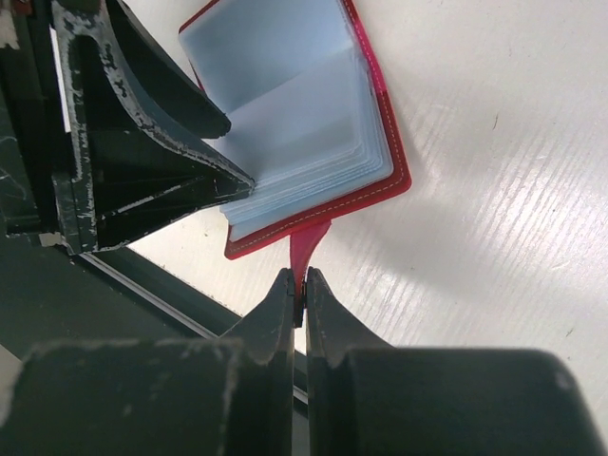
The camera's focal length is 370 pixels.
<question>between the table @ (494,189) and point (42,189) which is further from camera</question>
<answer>table @ (494,189)</answer>
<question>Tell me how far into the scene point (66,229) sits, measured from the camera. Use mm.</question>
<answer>132</answer>
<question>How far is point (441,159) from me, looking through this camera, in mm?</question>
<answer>187</answer>
